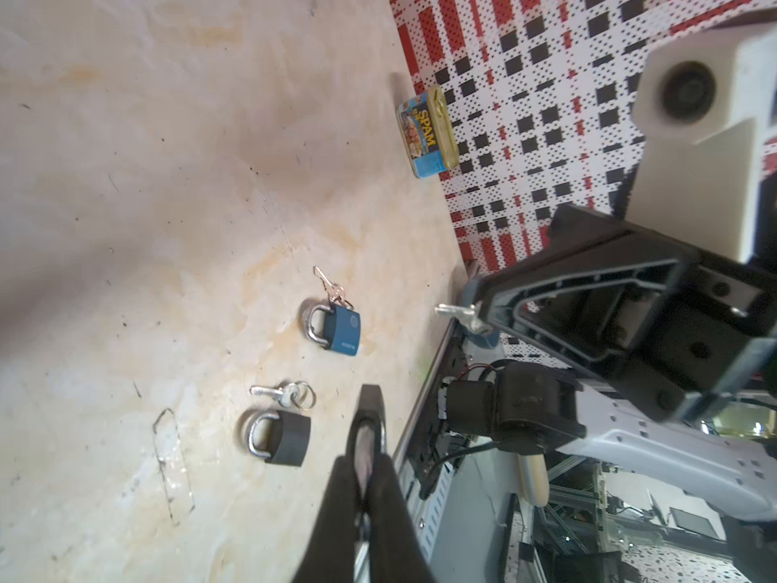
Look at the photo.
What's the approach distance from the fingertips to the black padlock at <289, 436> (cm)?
Around 9.7 cm forward.
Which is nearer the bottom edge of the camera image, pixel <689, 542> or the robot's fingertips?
Pixel <689, 542> is closer to the bottom edge than the robot's fingertips.
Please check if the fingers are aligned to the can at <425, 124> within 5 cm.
no
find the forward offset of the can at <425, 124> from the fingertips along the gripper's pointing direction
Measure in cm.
Around 40.2 cm forward.
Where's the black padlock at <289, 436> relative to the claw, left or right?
Easy: left.
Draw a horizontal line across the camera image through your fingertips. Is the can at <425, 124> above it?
Yes.
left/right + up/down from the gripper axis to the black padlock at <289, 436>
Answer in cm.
The gripper should go 4.8 cm left and 9.7 cm down.
